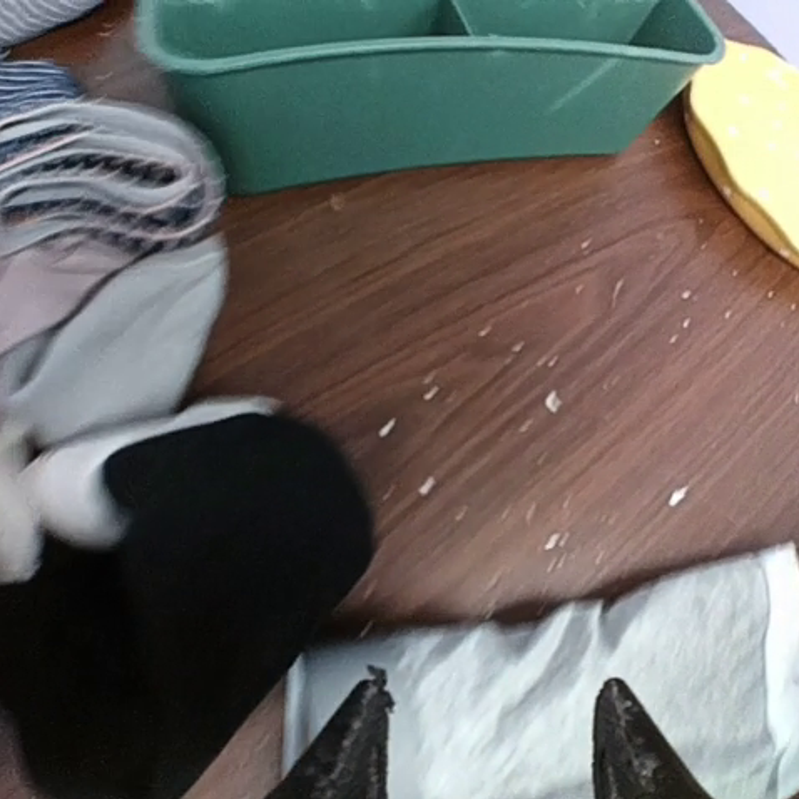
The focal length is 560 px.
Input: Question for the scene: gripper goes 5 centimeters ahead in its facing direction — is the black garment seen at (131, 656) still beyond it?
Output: no
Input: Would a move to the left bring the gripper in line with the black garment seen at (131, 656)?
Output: yes
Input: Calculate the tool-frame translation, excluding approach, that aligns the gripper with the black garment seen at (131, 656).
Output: left by 10.7 centimeters and down by 3.5 centimeters
